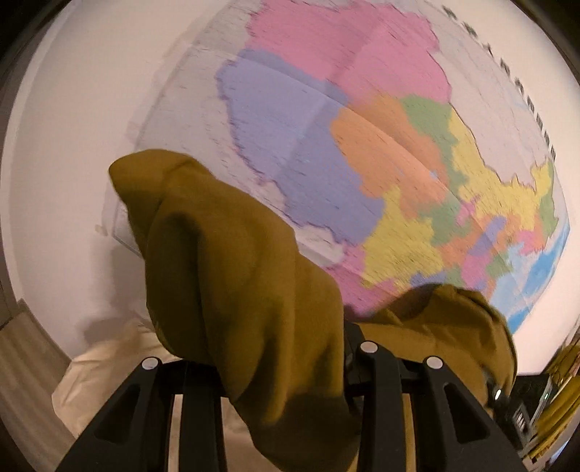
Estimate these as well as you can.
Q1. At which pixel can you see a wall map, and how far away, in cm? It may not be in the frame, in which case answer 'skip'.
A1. [363, 145], 26.5 centimetres

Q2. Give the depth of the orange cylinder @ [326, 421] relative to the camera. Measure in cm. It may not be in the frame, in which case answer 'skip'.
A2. skip

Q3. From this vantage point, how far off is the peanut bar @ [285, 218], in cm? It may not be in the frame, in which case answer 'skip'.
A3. skip

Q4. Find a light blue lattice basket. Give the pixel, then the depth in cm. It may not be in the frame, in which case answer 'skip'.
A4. skip

